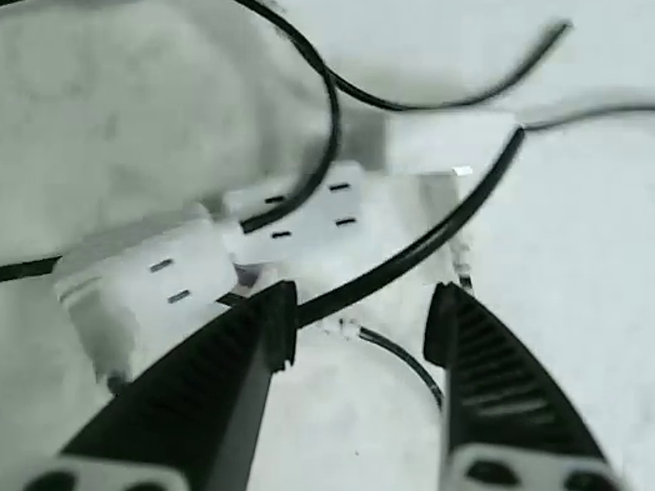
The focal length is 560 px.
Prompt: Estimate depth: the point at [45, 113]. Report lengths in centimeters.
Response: Maybe 19.5 centimeters.

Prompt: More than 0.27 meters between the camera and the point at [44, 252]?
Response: No.

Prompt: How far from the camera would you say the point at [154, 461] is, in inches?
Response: It's roughly 3.2 inches from the lens.

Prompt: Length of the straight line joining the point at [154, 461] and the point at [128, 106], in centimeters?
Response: It comes to 14.9 centimeters.

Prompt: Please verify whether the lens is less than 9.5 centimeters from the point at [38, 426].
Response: No.

